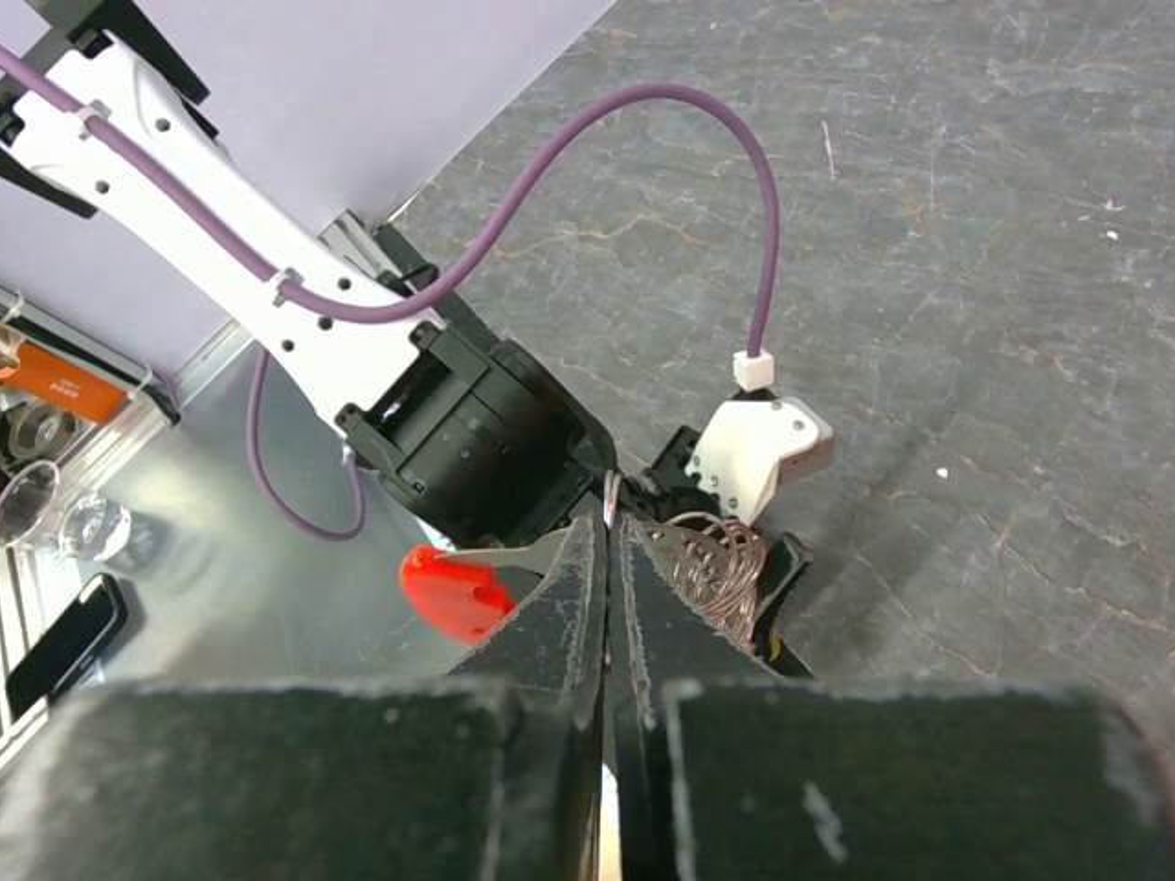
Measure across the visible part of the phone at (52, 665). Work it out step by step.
Physical size: about 15.5 cm
Opposite edges: (11, 714), (119, 588)
Size in pixels = sqrt((119 - 11)^2 + (714 - 588)^2) = 166 px
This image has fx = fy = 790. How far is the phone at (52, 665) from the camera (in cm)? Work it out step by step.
Distance from the camera = focal length * physical size / size in pixels = 790 * 15.5 / 166 = 73.8 cm
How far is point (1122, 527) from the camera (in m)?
0.454
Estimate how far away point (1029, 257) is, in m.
0.548
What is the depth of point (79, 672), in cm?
75.2
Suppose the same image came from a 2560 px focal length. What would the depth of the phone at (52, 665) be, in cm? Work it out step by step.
Distance from the camera = focal length * physical size / size in pixels = 2560 * 15.5 / 166 = 239.0 cm
